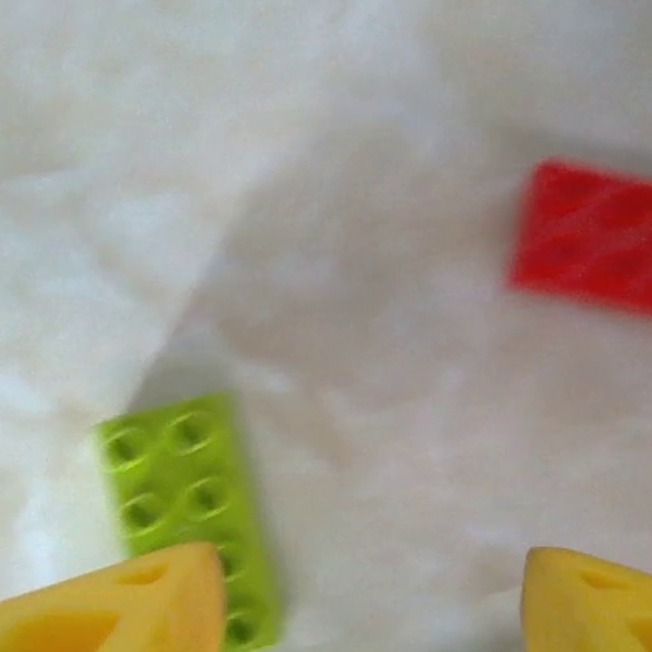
How far forward along the gripper's pointing direction does the red brick near 646,244 sit relative to the gripper's fingertips? (Unit: inches) A rough figure will do. 3
How much lateral travel brings the tool tip in line with the green brick near 190,509? (Unit: inches) A rough figure will do. left: 2
Do we move right or left to line up with the red brick near 646,244? right
Please tell me if, in the camera image, the end effector must shift up or down to be aimed at the red brick near 646,244. up
Along the tool's pointing axis, how far past the tip is the green brick near 190,509? (Unit: inches) A rough figure will do. 2
